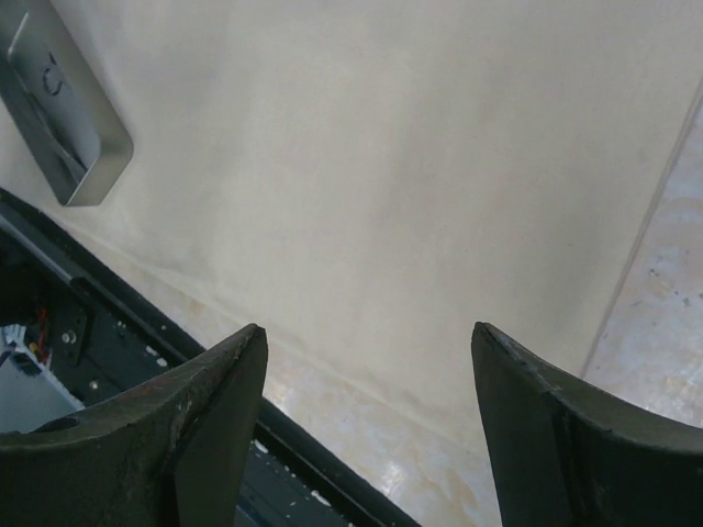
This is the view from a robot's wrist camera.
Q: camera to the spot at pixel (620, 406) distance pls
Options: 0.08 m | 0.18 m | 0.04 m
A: 0.08 m
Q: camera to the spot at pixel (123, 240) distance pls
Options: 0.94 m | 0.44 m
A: 0.44 m
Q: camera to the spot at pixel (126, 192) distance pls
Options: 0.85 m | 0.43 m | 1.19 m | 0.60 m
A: 0.43 m
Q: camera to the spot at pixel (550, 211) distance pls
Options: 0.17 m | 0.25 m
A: 0.25 m
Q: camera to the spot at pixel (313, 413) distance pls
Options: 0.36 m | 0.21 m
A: 0.36 m
